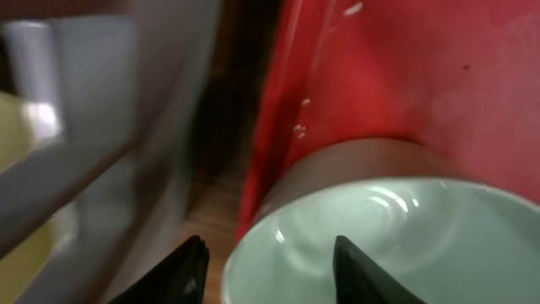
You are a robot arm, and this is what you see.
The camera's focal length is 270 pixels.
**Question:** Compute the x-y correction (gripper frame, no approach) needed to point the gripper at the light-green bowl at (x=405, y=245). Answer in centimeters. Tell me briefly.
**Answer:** Move 7 cm right and 4 cm down.

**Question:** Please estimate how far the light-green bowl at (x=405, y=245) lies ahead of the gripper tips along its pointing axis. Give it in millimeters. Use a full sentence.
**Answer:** In the gripper's forward direction, the gap from the tips to the light-green bowl at (x=405, y=245) measures 38 mm.

